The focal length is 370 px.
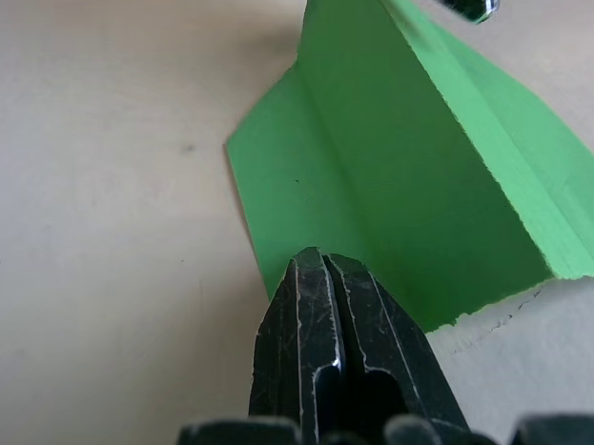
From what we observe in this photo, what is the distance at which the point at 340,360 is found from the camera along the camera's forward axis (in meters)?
0.059

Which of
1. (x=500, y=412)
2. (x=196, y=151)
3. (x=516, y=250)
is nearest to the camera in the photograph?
(x=516, y=250)

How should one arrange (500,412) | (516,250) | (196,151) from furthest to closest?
(196,151)
(500,412)
(516,250)

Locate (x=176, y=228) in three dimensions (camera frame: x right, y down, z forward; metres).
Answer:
(-0.035, 0.002, 0.109)

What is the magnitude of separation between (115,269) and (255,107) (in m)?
0.072

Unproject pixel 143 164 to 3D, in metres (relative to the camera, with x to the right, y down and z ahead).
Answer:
(-0.048, -0.018, 0.117)

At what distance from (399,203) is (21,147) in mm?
114

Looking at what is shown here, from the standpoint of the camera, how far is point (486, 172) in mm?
79

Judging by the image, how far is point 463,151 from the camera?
8.3 cm

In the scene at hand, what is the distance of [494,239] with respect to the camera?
7.7 cm

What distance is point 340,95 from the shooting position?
117 mm

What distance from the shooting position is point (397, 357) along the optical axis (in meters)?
0.061

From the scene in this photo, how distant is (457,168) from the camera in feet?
0.277

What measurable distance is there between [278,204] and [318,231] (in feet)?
0.048

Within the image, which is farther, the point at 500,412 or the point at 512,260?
the point at 500,412

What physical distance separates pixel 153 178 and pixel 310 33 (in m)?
0.073

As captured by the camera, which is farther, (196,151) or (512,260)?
(196,151)

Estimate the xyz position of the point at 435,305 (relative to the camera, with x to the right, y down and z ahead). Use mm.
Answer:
(32, 19, 87)

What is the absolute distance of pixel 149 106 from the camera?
0.422 ft

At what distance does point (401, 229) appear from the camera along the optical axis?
99 millimetres

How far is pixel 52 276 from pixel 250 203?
0.055 meters

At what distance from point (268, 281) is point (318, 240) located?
0.061 ft
